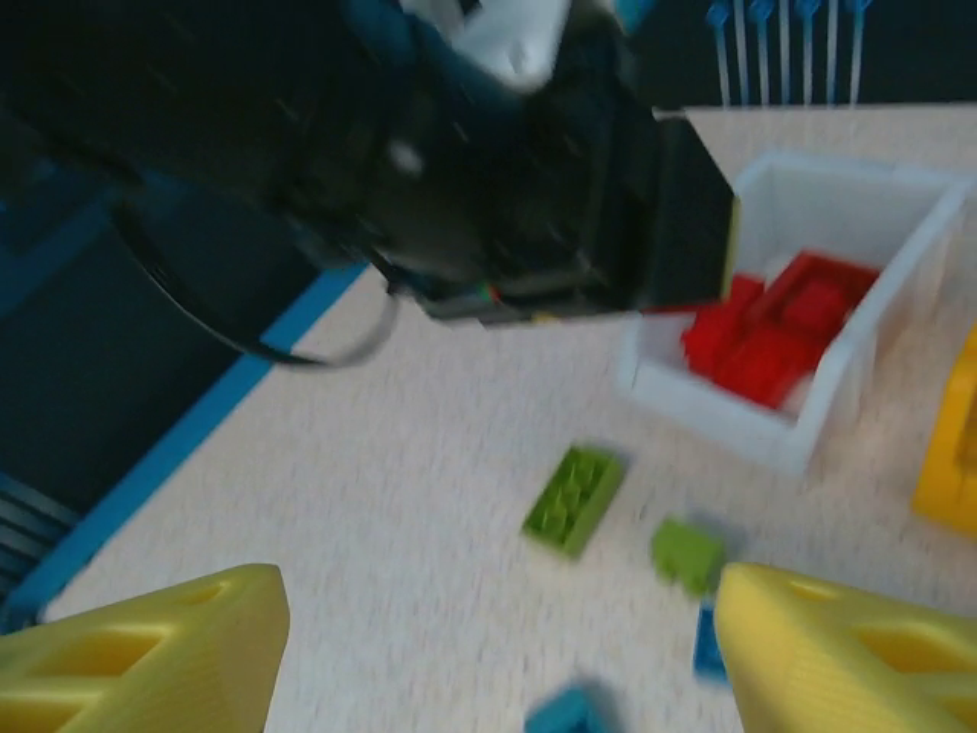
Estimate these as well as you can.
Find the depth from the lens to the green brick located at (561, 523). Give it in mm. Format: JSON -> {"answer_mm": 341}
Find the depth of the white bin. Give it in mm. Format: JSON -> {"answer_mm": 341}
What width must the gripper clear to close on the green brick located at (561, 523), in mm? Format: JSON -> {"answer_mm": 36}
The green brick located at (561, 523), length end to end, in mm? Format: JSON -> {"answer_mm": 65}
